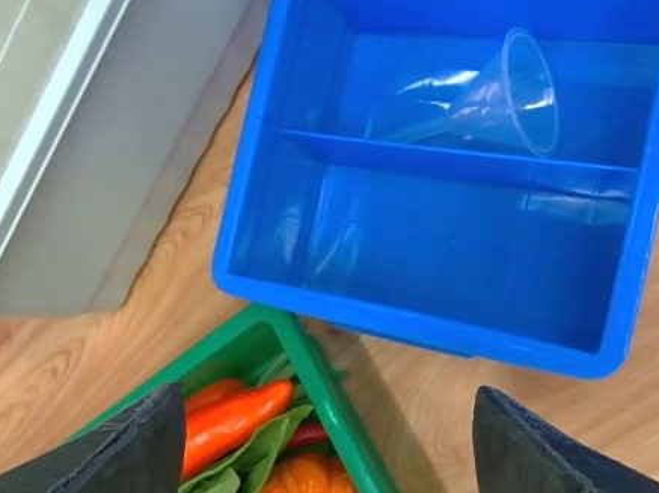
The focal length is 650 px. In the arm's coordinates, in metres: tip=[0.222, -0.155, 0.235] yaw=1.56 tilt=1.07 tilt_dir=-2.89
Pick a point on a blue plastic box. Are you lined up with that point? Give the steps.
Blue plastic box: pixel (462, 248)
Where the gripper would land, going straight down: (505, 395)
Error right in the image: about -0.021 m
Error up in the image: about 0.082 m
Image right, in the arm's axes = (cos(yaw), sin(yaw)) = (cos(1.56), sin(1.56)) = (0.011, 1.000)
Image up, in the arm's axes = (-sin(yaw), cos(yaw)) = (-1.000, 0.011)
Move = error right * image right + error up * image up = -0.021 * (0.011, 1.000) + 0.082 * (-1.000, 0.011) = (-0.082, -0.020) m
New position = tip + move = (0.222, -0.155) + (-0.082, -0.020) = (0.140, -0.175) m
Distance to move = sqrt((-0.082)^2 + (-0.020)^2) = 0.084 m
Lined up (within 0.02 m)? 0.084 >= 0.02, so no
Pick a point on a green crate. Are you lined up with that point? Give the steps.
Green crate: pixel (263, 335)
Where the gripper would land, going straight down: (505, 395)
Error right in the image: about -0.123 m
Error up in the image: about 0.033 m
Image right, in the arm's axes = (cos(yaw), sin(yaw)) = (cos(1.56), sin(1.56)) = (0.011, 1.000)
Image up, in the arm's axes = (-sin(yaw), cos(yaw)) = (-1.000, 0.011)
Move = error right * image right + error up * image up = -0.123 * (0.011, 1.000) + 0.033 * (-1.000, 0.011) = (-0.034, -0.123) m
New position = tip + move = (0.222, -0.155) + (-0.034, -0.123) = (0.188, -0.278) m
Distance to move = sqrt((-0.034)^2 + (-0.123)^2) = 0.128 m
Lined up (within 0.02 m)? 0.128 >= 0.02, so no
